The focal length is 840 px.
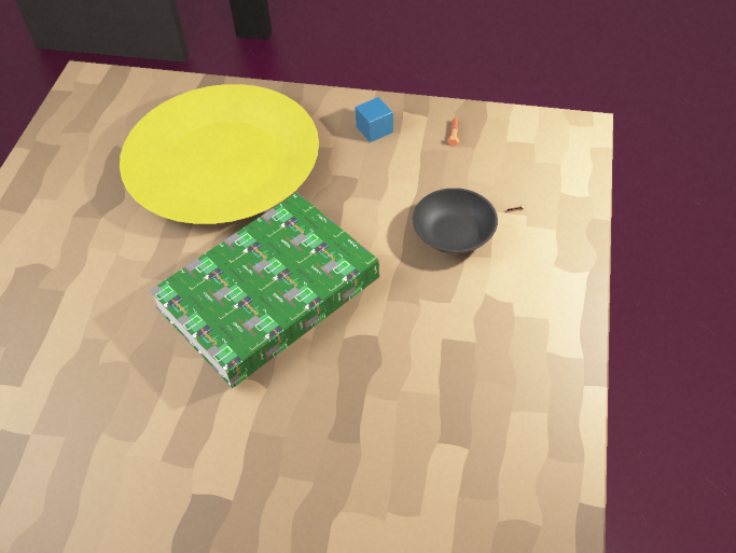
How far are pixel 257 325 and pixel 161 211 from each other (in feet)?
0.726

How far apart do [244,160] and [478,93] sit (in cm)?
151.2

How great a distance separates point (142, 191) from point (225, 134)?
146 mm

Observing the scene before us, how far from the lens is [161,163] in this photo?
109.7 centimetres

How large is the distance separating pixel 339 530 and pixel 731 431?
4.179 ft

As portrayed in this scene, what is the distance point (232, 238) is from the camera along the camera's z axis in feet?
3.207

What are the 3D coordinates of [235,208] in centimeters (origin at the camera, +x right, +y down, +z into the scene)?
(-16.3, -8.3, 103.4)

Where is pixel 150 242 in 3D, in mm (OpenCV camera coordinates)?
(-264, -42, 1023)

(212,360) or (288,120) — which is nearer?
(212,360)

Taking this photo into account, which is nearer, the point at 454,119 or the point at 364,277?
the point at 364,277

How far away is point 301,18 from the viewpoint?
2729mm

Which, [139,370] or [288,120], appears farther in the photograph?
[288,120]

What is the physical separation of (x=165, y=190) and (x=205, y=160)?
0.071 meters

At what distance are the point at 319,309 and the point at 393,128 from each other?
32.3 cm

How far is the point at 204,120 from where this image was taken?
114.3 cm

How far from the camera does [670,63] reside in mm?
2524

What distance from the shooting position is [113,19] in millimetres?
2530

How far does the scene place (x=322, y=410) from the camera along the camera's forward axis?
0.874 m

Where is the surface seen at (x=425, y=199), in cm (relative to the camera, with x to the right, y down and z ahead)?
(6.9, -9.2, 101.3)

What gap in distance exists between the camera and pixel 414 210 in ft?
3.287

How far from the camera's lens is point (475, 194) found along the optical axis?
3.327ft
